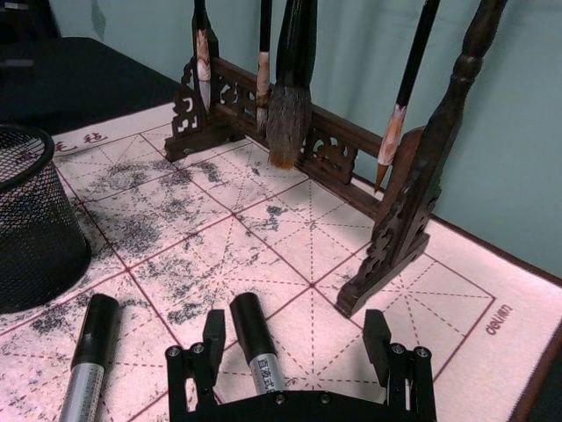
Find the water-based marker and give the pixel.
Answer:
(256, 347)

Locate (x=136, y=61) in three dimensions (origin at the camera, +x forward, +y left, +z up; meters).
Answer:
(0.610, 0.260, 0.267)

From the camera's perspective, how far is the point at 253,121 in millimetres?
332

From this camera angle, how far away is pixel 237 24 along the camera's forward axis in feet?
1.45

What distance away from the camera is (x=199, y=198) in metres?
0.34

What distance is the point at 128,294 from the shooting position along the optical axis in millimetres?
252

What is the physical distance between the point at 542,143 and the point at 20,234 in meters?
0.38

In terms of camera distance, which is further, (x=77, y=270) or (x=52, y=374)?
(x=77, y=270)

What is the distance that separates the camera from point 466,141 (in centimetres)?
30.9

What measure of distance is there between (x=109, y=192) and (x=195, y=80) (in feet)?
0.47

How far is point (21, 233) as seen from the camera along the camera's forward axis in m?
0.21

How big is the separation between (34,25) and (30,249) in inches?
32.81

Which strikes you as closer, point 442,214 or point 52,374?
point 52,374

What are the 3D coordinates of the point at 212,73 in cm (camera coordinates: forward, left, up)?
(33.9, 6.9, 13.6)

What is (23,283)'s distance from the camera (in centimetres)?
22.7

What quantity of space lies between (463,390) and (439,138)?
15.7 cm

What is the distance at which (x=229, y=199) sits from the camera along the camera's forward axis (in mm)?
342

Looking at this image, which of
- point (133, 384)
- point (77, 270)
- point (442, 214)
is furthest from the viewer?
point (442, 214)
